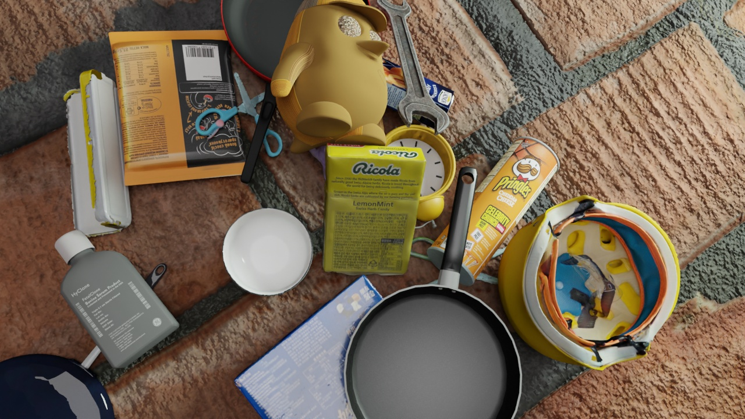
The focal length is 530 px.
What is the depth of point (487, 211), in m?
0.702
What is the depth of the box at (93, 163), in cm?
69.2
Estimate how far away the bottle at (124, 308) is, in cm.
66.4
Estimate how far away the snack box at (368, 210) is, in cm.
69.2
